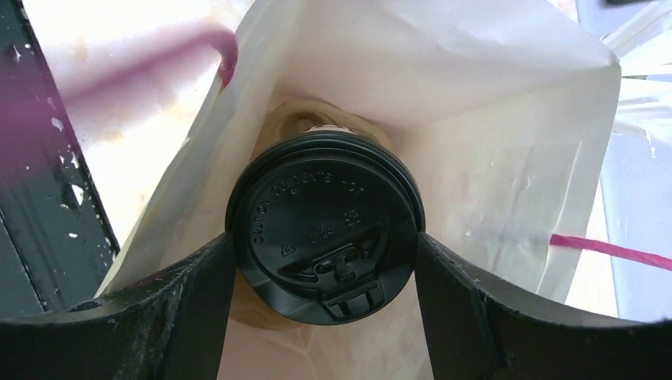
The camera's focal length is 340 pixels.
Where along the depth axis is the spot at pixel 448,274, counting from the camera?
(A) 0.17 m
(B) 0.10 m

(B) 0.10 m

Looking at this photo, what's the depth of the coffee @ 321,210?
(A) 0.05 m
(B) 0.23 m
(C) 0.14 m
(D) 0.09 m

(C) 0.14 m

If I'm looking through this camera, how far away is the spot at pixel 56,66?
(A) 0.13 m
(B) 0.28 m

(B) 0.28 m

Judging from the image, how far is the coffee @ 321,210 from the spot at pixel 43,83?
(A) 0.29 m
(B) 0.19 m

(A) 0.29 m

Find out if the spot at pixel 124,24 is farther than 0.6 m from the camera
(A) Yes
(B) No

(B) No

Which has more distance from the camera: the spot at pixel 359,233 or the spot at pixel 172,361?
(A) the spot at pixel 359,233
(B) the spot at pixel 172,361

(A) the spot at pixel 359,233

